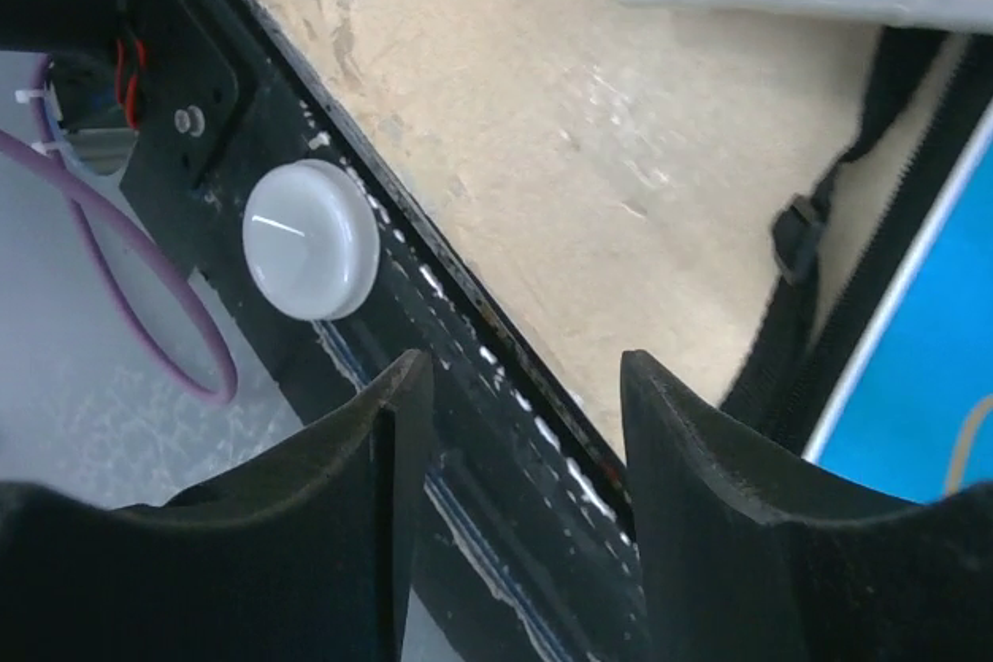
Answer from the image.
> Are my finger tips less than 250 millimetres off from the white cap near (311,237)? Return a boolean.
True
